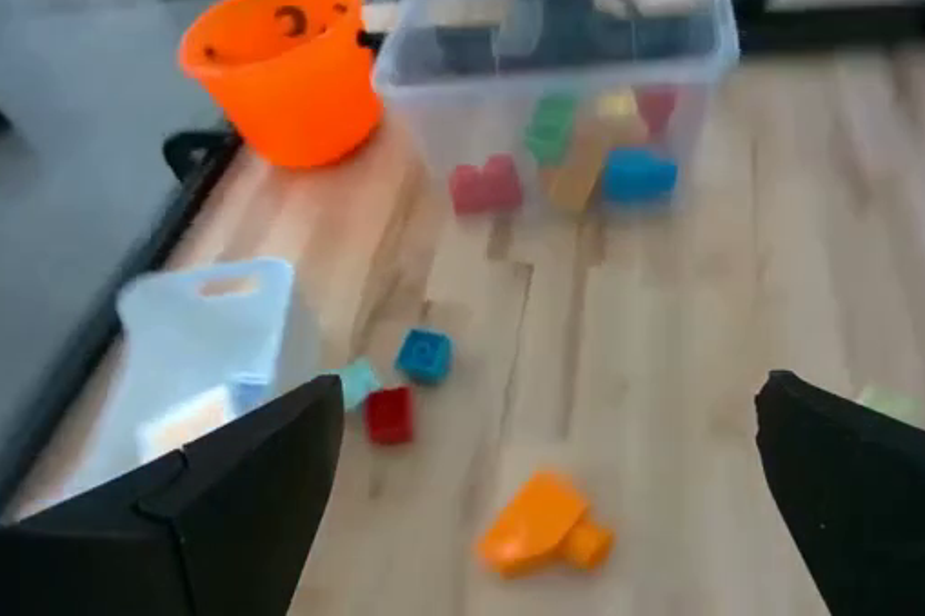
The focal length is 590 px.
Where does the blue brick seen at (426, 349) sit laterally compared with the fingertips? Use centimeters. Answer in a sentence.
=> Measured left/right from the fingertips, the blue brick seen at (426, 349) sits 5.8 cm to the left.
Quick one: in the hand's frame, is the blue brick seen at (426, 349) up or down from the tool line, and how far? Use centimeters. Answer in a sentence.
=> The gripper's vertical error to the blue brick seen at (426, 349), expressed in its own frame, is 13.1 cm down.
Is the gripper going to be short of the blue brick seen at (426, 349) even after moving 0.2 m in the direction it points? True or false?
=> true
